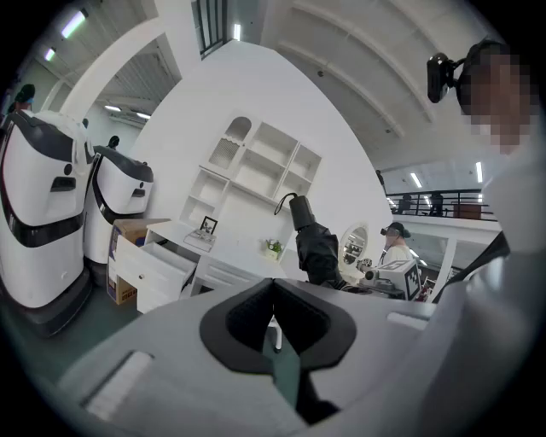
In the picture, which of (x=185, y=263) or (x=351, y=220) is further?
(x=351, y=220)

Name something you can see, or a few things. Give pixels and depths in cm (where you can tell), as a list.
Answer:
- umbrella (316,242): 17.4 cm
- drawer (162,261)

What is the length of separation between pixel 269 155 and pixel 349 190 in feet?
3.936

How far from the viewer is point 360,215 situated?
1.724 m

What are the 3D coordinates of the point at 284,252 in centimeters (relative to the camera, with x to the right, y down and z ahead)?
(10.5, 32.9, 118.5)

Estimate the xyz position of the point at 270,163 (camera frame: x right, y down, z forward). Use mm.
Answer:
(-33, -527, 1198)

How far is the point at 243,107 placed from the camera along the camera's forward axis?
1256 mm

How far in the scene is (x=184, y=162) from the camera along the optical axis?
1.162 meters

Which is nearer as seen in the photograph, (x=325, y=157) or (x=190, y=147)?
(x=190, y=147)

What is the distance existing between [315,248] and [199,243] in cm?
76.3

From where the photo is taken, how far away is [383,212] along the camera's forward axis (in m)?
1.890

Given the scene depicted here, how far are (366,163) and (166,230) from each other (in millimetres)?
2630

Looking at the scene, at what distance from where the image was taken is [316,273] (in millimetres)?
172

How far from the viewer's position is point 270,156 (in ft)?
4.482

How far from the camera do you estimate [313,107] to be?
1.463 metres

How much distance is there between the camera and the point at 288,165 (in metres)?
1.161

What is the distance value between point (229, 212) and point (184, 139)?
993 millimetres

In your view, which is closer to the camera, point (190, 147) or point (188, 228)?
point (188, 228)
